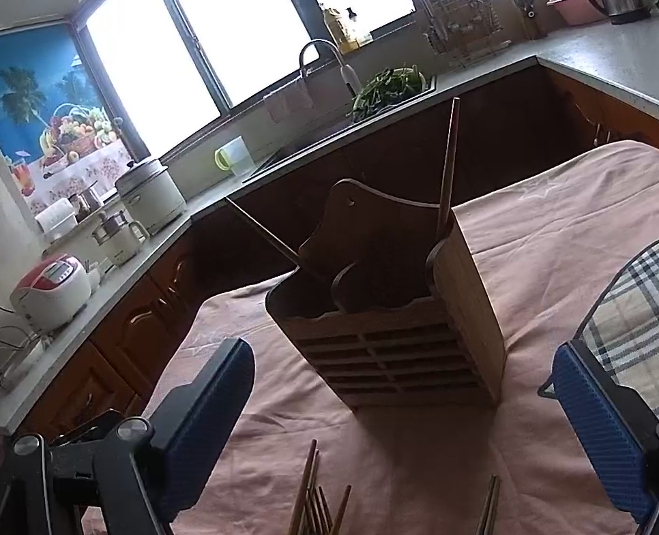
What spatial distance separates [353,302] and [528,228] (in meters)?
0.281

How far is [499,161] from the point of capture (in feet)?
4.176

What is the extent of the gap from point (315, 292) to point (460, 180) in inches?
44.67

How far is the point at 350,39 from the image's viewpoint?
168.9 cm

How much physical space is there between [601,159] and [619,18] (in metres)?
0.949

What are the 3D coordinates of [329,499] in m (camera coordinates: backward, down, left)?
(-0.302, 0.187, 0.007)

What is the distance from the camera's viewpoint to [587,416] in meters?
0.081

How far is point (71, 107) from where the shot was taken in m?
1.983

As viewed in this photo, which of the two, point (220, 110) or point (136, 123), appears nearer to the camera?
point (220, 110)

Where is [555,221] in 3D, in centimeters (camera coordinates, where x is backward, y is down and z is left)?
(-43.6, -5.0, -26.1)

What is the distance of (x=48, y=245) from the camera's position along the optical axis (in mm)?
1584

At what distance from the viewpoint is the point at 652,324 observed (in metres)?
0.249

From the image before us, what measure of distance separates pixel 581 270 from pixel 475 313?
0.500ft

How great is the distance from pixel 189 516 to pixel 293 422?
0.499 ft

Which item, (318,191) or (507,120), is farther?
(318,191)

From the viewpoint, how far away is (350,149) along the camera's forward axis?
1376 millimetres

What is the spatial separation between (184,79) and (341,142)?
1356 mm

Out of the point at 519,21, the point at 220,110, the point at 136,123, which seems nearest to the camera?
the point at 519,21

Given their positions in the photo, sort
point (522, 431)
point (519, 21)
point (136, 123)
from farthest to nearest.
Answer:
point (136, 123)
point (519, 21)
point (522, 431)

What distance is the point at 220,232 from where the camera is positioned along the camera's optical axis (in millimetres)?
1691

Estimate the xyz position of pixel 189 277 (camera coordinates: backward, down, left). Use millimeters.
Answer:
(-1593, 48, 551)

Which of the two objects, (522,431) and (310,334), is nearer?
(522,431)

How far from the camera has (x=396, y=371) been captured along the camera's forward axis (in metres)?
0.312
